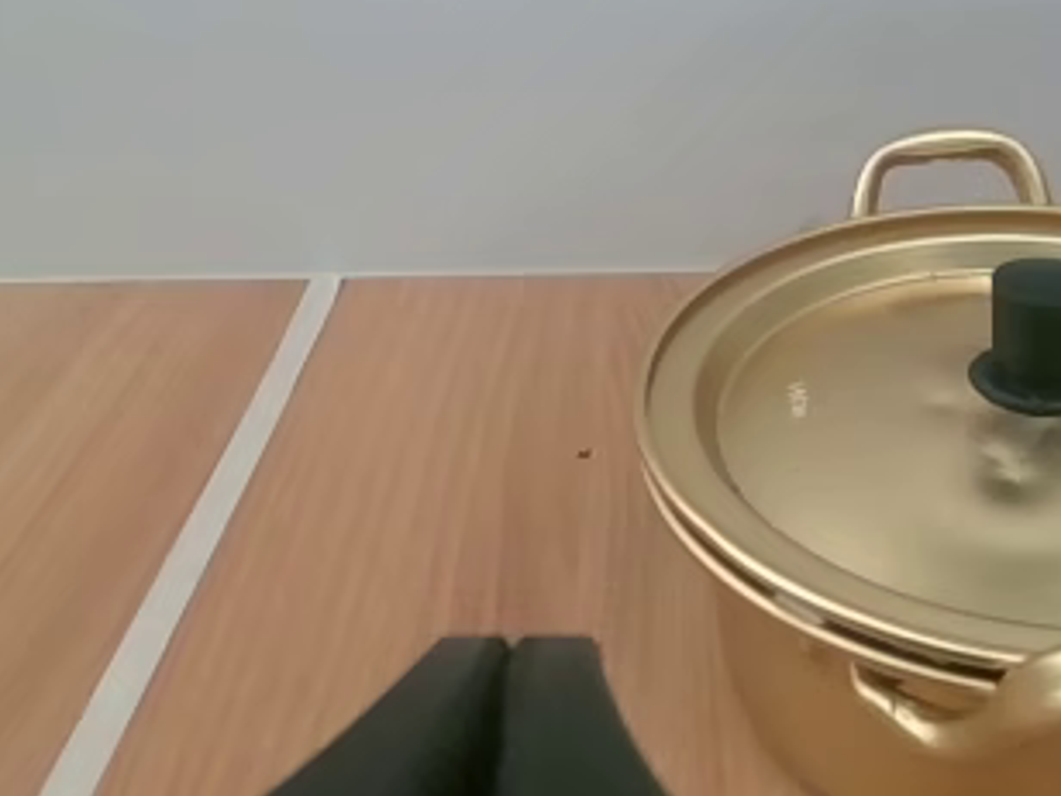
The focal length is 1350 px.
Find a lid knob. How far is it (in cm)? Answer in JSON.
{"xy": [1042, 377], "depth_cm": 26.8}
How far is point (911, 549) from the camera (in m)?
0.24
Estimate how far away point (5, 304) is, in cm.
49.5
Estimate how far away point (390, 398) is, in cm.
42.9
